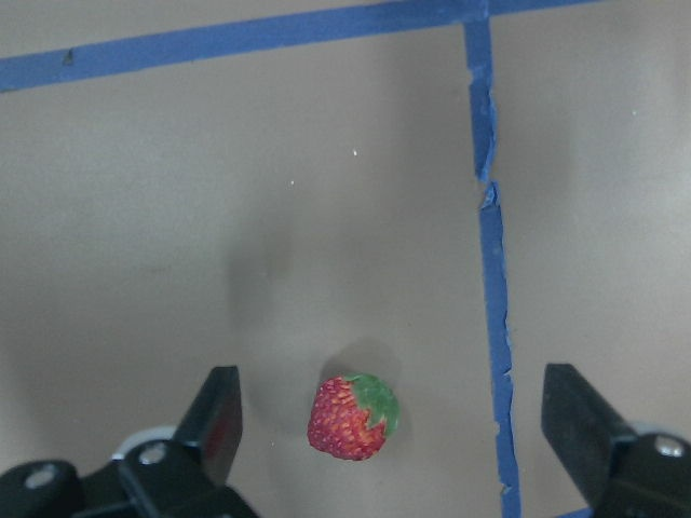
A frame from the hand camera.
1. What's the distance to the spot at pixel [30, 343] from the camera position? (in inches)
The depth is 7.2 inches.
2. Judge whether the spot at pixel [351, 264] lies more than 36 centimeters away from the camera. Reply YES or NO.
NO.
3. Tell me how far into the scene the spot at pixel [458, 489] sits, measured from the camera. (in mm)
Close to 230 millimeters.
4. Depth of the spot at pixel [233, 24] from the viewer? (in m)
Maybe 0.168 meters.
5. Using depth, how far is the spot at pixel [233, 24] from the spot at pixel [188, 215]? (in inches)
Approximately 2.6 inches.
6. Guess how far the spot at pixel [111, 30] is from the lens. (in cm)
I'd say 16.3 centimeters.
